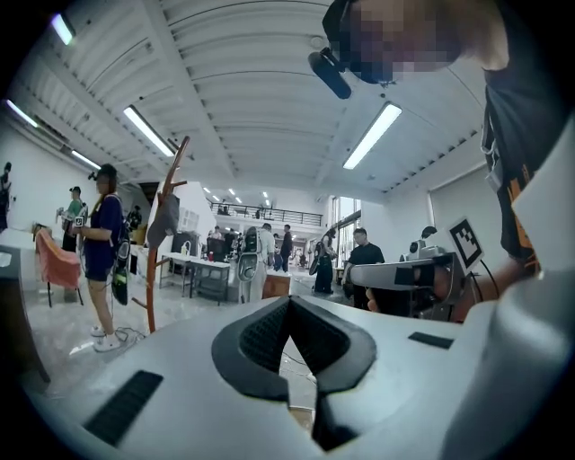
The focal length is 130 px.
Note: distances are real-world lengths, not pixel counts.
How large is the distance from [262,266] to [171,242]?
282.2cm

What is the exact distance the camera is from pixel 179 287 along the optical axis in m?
2.643

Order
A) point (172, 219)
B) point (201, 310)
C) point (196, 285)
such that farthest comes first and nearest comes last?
point (196, 285), point (201, 310), point (172, 219)

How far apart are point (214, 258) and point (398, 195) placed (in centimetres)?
471.4

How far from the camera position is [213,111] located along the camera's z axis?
142.4 centimetres

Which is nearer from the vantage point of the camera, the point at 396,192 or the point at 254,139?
the point at 254,139

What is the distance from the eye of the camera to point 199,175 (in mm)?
3006

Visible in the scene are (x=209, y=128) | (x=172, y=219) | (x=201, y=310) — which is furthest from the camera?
(x=201, y=310)

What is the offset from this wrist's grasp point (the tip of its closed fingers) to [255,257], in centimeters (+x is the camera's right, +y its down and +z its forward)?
(-50.8, 39.3, 188.2)

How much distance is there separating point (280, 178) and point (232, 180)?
1.196 metres

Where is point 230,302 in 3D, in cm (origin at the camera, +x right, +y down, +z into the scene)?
(-124.1, 159.0, 254.4)

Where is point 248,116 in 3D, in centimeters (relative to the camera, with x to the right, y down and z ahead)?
(-57.0, -159.1, 155.5)

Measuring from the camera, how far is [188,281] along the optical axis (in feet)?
8.225

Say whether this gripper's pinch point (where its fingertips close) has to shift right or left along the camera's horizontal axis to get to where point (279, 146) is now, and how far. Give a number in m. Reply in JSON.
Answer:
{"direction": "left", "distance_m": 0.163}

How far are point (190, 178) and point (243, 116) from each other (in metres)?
2.456

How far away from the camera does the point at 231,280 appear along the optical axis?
9.051 ft

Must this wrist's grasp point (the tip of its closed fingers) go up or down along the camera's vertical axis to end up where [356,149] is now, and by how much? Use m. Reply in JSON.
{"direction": "up", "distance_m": 1.140}

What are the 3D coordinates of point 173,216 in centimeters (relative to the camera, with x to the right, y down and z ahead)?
(-52.8, -5.1, 51.2)

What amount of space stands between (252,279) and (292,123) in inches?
96.30

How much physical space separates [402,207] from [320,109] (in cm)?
287.3

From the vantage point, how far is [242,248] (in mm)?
2026

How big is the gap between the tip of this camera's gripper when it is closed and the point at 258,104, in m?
2.118

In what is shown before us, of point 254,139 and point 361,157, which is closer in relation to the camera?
point 361,157

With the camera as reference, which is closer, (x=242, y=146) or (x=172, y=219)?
(x=172, y=219)

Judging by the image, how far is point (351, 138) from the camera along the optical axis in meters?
1.799

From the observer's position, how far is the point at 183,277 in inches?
90.69

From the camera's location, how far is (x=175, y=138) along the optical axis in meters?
1.853
